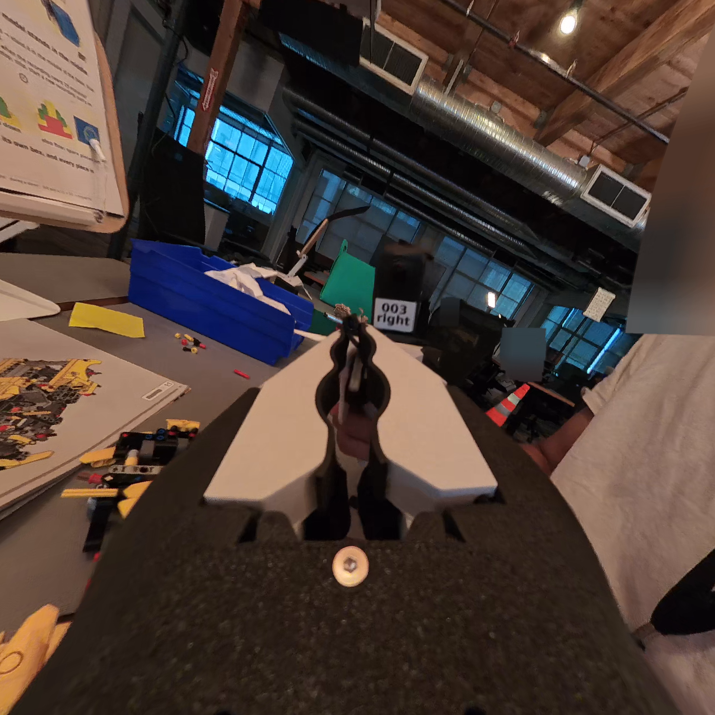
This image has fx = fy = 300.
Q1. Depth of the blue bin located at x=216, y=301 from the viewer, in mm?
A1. 494 mm

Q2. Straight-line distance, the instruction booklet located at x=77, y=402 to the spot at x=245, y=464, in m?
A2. 0.302 m

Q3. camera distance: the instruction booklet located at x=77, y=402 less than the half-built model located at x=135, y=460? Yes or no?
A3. No

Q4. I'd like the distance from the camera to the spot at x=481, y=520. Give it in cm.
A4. 6.0 cm

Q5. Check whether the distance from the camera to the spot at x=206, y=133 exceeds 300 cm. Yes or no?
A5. Yes

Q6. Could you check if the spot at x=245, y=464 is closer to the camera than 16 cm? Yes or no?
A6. Yes

